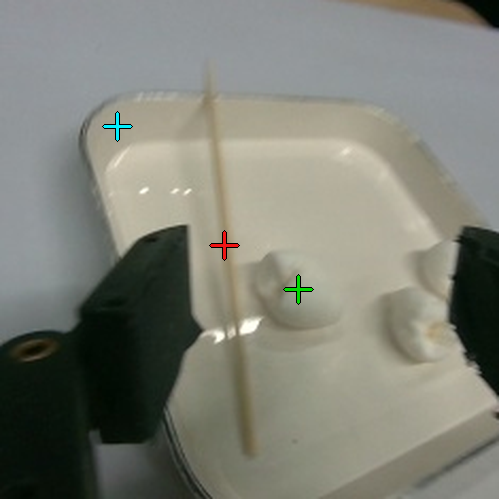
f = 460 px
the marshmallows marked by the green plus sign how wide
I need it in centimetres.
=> 2.8 centimeters
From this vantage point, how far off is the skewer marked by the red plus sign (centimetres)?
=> 16.3 centimeters
